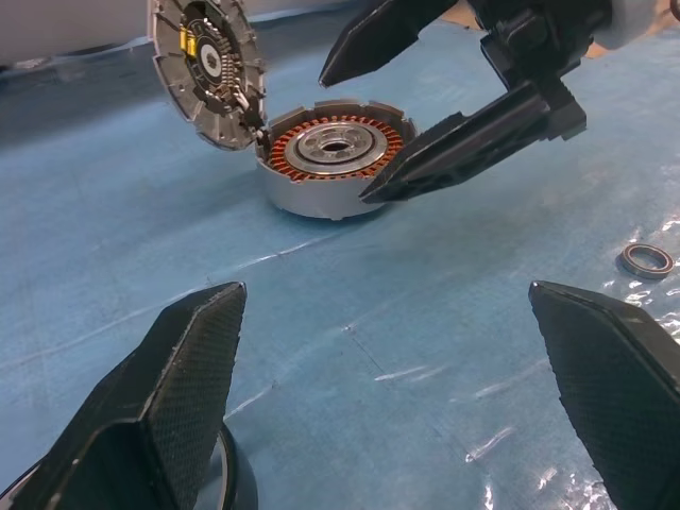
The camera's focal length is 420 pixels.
[request] Distance of the round ribbed metal lid near x=203, y=69 from the lens, in cm? Number only.
[reply] 20.8
[request] Could you estimate how far the surface at x=36, y=390 is from the camera, in cm? Number only.
[reply] 16.5
[request] Which one is closer to the lens, the surface at x=130, y=103 or the surface at x=640, y=113, in this image?
[reply] surface at x=640, y=113
[request] Looking at this photo, would you say the surface at x=230, y=302 is nearer to the camera than the surface at x=605, y=156?
[reply] yes
[request] Let me know the depth of the surface at x=527, y=92. Use cm. Number only.
[reply] 14.6
[request] Please verify whether the lens is less than 20 cm from the surface at x=84, y=172.
[reply] no
